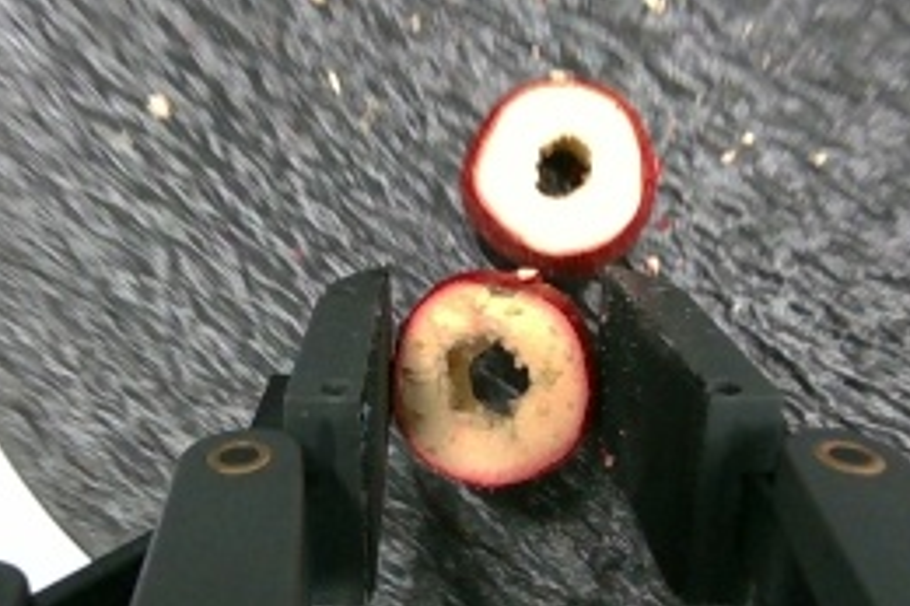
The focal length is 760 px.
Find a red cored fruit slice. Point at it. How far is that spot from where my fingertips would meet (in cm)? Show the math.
Where the fingertips would meet: at (489, 320), depth ≈ 11.2 cm
Red cored fruit slice: at (561, 162), depth ≈ 12.3 cm
Ahead = object depth − fingertip depth = 12.3 − 11.2 = 1.1 cm
Right of the fingertips ≈ 1.3 cm
Down from the fingertips ≈ -2.5 cm
Total distance = √(ahead² + right² + down²) = √(1.1² + 1.3² + (-2.5)²) = 3.0 cm
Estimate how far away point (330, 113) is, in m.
0.142
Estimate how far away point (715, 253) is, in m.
0.128
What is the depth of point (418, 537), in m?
0.129
